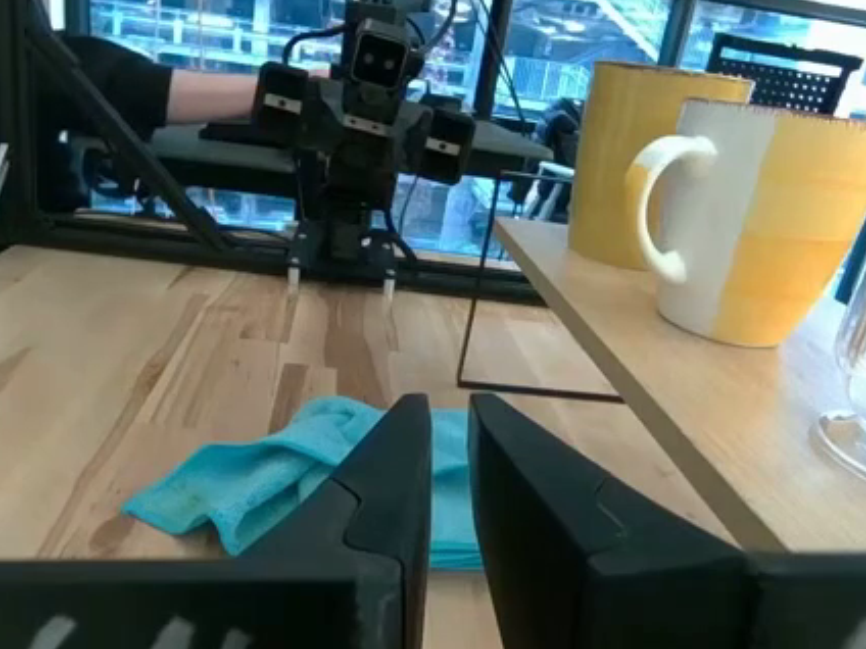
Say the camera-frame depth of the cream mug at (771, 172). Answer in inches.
About 10.5 inches from the camera.

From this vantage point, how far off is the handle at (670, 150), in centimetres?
Close to 27.3 centimetres.

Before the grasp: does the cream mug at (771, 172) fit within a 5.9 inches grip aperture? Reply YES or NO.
YES

